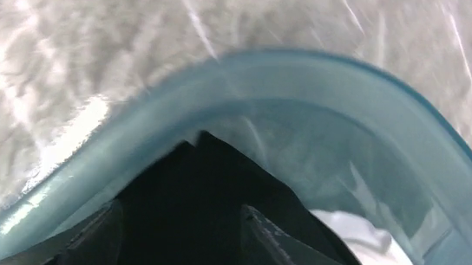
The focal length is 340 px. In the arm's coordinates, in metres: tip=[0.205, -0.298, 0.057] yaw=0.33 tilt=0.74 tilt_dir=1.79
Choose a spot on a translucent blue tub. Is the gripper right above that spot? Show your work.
Translucent blue tub: pixel (343, 132)
Spot straight below the gripper: (176, 192)
Offset right in the picture ≈ 0.096 m
Offset up in the picture ≈ 0.034 m
Picture right, in the arm's axes = (cos(yaw), sin(yaw)) = (cos(0.33), sin(0.33)) = (0.946, 0.324)
Picture up, in the arm's axes = (-sin(yaw), cos(yaw)) = (-0.324, 0.946)
Move = offset right × picture right + offset up × picture up = 0.096 × (0.946, 0.324) + 0.034 × (-0.324, 0.946) = (0.080, 0.063) m
New position = tip + move = (0.205, -0.298) + (0.080, 0.063) = (0.285, -0.235) m
Distance to move = √(0.080² + 0.063²) = 0.102 m
Lined up (within 0.02 m)? 0.102 ≥ 0.02, so no
